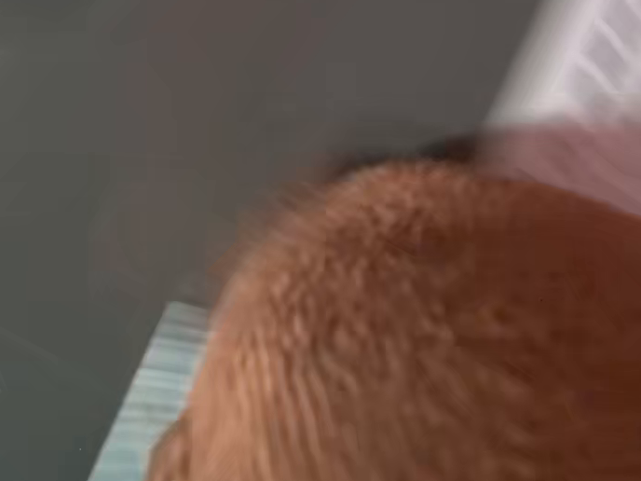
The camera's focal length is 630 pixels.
> How far is the point at (x=206, y=26) from me, looking through this camera in centimeters?
6.4 centimetres
> how far away is the point at (x=45, y=75) from the point at (x=206, y=26)
Give it in centimeters.
1.6 centimetres
> Give the depth of the point at (x=576, y=37) relative to the camera. Give it in centimeters.
8.3 centimetres
> Please report the distance between the lens and the point at (x=45, y=75). Give it in centimeters.
6.2 centimetres
> What's the distance to the point at (x=10, y=247) from the camera position in centimeters?
6.5 centimetres
> depth from camera for the point at (x=211, y=64)
Give it in centimeters.
6.4 centimetres
> I'd like the distance from the camera to the point at (x=209, y=27). Give it in centimeters.
6.4 centimetres
